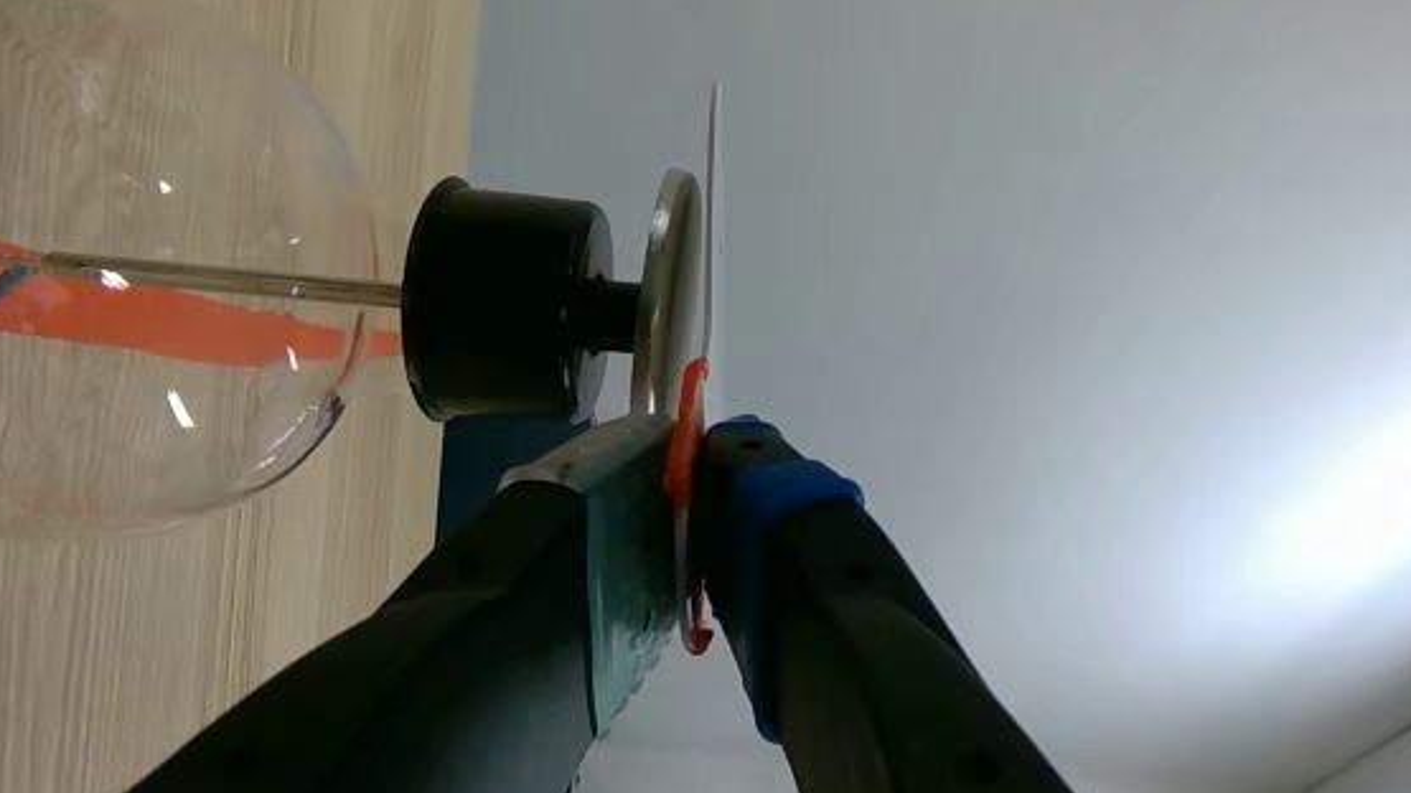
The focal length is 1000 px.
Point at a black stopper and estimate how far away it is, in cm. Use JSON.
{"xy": [514, 311], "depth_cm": 14.9}
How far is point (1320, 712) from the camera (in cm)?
240.8
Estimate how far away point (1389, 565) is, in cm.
187.9
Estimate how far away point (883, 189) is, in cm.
121.9
